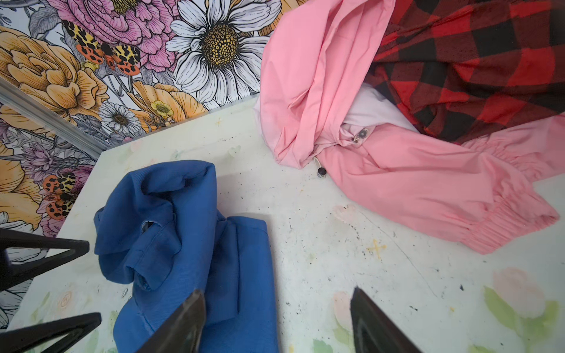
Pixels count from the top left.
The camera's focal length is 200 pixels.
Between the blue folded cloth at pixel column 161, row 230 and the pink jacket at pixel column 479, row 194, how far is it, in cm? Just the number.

38.5

